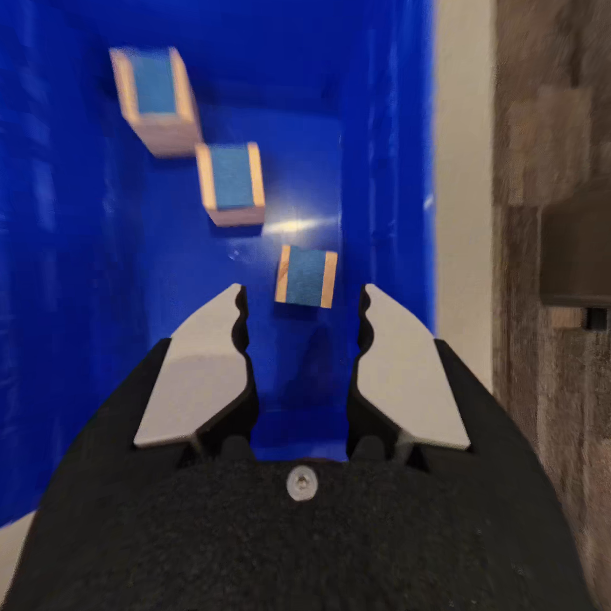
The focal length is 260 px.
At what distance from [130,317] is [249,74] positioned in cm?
20.4

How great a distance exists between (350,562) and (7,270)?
0.179 metres

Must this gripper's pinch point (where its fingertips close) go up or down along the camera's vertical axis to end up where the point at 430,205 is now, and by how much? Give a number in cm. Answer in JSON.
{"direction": "up", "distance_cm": 3.8}

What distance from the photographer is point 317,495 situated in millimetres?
48

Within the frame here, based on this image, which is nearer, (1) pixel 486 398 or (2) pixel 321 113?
(1) pixel 486 398

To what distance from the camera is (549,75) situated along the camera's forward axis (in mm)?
1051

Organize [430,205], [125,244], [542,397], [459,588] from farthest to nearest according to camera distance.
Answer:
[542,397]
[125,244]
[430,205]
[459,588]

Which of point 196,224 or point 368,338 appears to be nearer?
point 368,338

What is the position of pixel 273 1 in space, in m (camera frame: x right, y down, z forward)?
(-0.018, -0.177, 0.149)

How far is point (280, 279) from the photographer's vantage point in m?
0.173

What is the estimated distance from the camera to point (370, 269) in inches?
6.93

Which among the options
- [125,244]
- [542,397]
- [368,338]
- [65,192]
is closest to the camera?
[368,338]

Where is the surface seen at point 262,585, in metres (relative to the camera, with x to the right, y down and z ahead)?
(-0.006, 0.041, 0.038)

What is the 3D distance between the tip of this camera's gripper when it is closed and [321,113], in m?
0.165

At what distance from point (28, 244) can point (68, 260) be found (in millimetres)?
24

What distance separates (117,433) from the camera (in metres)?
0.061

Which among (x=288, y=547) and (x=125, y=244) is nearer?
(x=288, y=547)

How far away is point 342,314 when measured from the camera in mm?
221

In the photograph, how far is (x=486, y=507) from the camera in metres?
0.049

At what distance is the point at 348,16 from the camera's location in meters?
0.156

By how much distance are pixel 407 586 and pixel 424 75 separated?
0.174 metres

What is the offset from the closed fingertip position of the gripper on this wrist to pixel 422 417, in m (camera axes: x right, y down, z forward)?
(0.030, 0.038, -0.078)

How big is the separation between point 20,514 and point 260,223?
0.702 ft

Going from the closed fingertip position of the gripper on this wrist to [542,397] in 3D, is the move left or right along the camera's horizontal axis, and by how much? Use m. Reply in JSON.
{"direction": "right", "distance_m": 0.997}

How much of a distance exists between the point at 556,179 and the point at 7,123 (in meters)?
1.585

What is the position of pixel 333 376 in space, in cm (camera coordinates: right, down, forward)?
(2.4, 6.2, 22.1)

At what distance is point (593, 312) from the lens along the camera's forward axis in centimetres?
108.5
